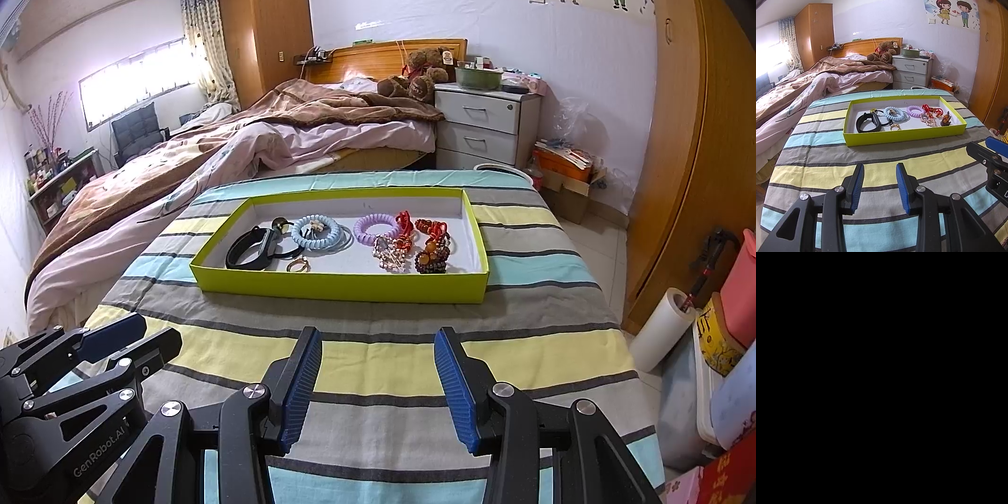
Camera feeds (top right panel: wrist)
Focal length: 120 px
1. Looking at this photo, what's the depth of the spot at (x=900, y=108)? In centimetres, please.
Somewhere near 34.4 cm.
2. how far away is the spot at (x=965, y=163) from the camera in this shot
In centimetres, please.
It's about 18.6 cm away.
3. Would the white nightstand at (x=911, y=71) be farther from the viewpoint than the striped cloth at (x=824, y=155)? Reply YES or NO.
YES
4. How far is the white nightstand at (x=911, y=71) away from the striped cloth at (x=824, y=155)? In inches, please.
I get 48.0 in.
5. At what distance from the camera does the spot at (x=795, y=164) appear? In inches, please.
About 7.4 in.
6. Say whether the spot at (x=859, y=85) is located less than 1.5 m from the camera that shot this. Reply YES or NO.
YES
